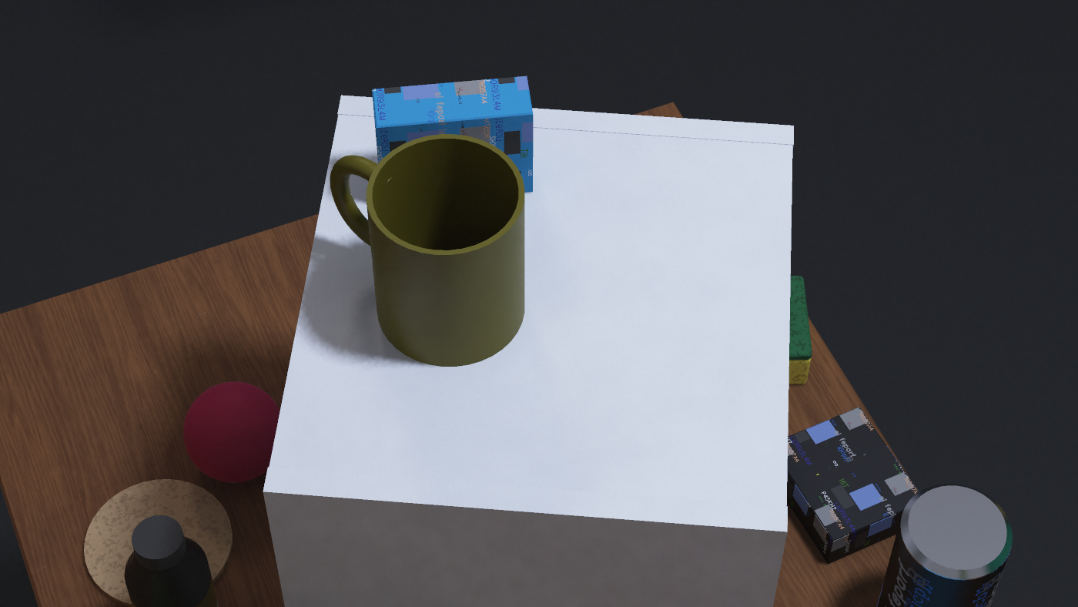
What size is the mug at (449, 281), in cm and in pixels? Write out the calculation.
Actual span: about 12.0 cm
Opposite edges: (415, 139), (470, 364)
Apparent span = sqrt((470 - 415)^2 + (364 - 139)^2) = 232 px
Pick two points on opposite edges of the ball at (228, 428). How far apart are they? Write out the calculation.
Actual span: about 6.5 cm
Opposite edges: (219, 480), (238, 382)
Apparent span = sqrt((238 - 219)^2 + (480 - 382)^2) = 100 px
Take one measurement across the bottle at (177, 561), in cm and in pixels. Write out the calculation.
Actual span: about 4.7 cm
Opposite edges: (127, 561), (207, 561)
Apparent span = 207 - 127 = 80 px
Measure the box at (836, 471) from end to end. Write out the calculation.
Actual span: about 8.8 cm
Opposite edges: (808, 428), (881, 540)
Apparent span = sqrt((881 - 808)^2 + (540 - 428)^2) = 134 px
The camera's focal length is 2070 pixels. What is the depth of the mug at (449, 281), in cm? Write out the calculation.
Depth = focal length * actual span / apparent span = 2070 * 12.0 / 232 = 107.1 cm
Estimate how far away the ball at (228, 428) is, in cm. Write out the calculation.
Depth = focal length * actual span / apparent span = 2070 * 6.5 / 100 = 134.6 cm
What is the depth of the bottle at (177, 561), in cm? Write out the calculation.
Depth = focal length * actual span / apparent span = 2070 * 4.7 / 80 = 121.6 cm
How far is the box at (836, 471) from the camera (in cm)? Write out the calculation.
Depth = focal length * actual span / apparent span = 2070 * 8.8 / 134 = 135.9 cm
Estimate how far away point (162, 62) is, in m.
2.529
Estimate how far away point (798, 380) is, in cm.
143.0
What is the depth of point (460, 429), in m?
1.055
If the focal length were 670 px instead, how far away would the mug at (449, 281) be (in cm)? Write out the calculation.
Depth = focal length * actual span / apparent span = 670 * 12.0 / 232 = 34.7 cm
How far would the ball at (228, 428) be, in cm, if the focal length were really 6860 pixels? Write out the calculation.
Depth = focal length * actual span / apparent span = 6860 * 6.5 / 100 = 445.9 cm
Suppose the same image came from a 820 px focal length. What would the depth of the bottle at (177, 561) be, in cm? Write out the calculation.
Depth = focal length * actual span / apparent span = 820 * 4.7 / 80 = 48.2 cm
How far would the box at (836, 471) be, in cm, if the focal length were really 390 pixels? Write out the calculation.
Depth = focal length * actual span / apparent span = 390 * 8.8 / 134 = 25.6 cm
